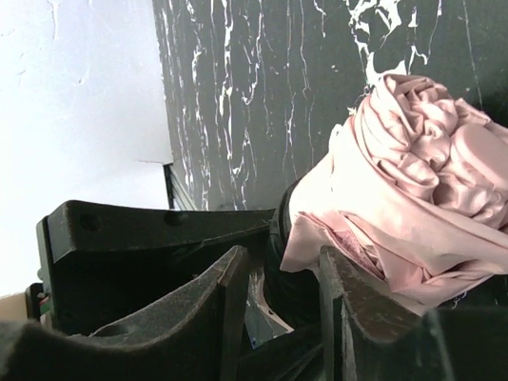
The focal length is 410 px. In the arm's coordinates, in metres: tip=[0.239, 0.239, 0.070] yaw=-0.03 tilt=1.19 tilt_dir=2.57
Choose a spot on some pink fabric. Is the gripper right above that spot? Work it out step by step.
Pink fabric: pixel (439, 225)
Going straight down, the gripper lands at: (411, 224)
Error right in the image ≈ 0.052 m
Error up in the image ≈ 0.028 m
Image right, in the arm's axes = (cos(yaw), sin(yaw)) = (cos(-0.03), sin(-0.03)) = (1.000, -0.030)
Image up, in the arm's axes = (-sin(yaw), cos(yaw)) = (0.030, 1.000)
Move = error right * image right + error up * image up = 0.052 * (1.000, -0.030) + 0.028 * (0.030, 1.000) = (0.053, 0.026) m
New position = tip + move = (0.239, 0.239) + (0.053, 0.026) = (0.292, 0.265) m
Length of the move = sqrt(0.053^2 + 0.026^2) = 0.059 m
Lined up (within 0.02 m)? 0.059 >= 0.02, so no
